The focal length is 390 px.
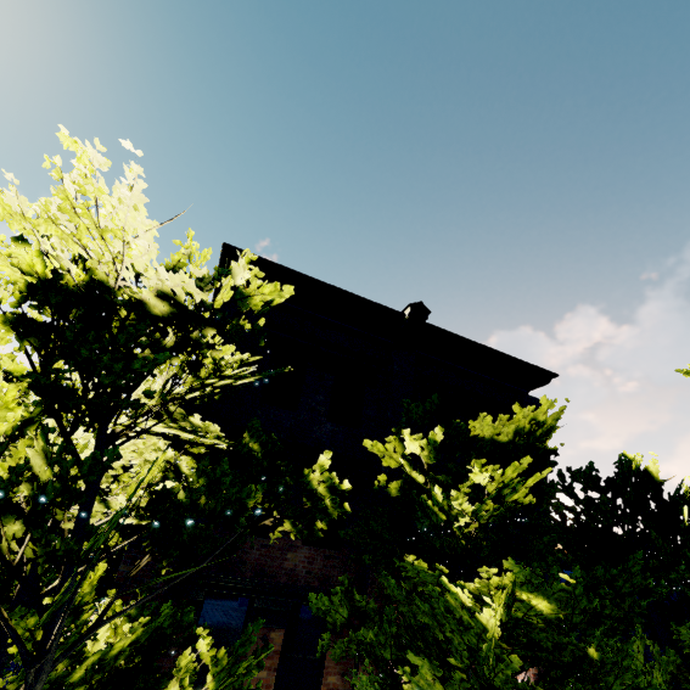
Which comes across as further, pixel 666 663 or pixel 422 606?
pixel 666 663

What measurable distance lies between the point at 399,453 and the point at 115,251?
16.9 ft

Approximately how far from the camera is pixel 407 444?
6.57m

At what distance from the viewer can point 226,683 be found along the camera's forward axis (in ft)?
13.2

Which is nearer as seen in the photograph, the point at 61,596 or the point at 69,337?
the point at 61,596

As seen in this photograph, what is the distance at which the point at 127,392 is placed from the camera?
15.3 feet

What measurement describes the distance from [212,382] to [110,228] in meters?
3.17

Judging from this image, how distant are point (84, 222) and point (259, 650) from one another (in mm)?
5023

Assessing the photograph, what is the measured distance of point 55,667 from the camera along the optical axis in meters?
3.79

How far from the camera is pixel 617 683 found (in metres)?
5.15

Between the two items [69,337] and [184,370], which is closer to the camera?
[69,337]

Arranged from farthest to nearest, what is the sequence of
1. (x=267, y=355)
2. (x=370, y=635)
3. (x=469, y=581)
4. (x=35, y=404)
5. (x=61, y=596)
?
1. (x=267, y=355)
2. (x=469, y=581)
3. (x=370, y=635)
4. (x=35, y=404)
5. (x=61, y=596)

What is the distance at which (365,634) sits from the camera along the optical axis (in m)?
6.22

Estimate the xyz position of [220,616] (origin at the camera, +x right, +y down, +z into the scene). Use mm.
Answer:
(-5421, 12014, 16918)

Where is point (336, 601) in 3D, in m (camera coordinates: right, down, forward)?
(-0.13, 4.42, 6.52)

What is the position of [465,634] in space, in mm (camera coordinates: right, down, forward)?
(1629, 3902, 5016)

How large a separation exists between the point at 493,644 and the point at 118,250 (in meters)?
6.03

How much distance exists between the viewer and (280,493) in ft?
18.6

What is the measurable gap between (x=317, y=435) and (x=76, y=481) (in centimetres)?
708

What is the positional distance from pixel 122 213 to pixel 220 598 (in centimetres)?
2518

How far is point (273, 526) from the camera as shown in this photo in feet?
16.8

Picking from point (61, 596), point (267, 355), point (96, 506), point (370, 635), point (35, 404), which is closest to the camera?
point (61, 596)

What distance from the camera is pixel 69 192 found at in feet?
12.3
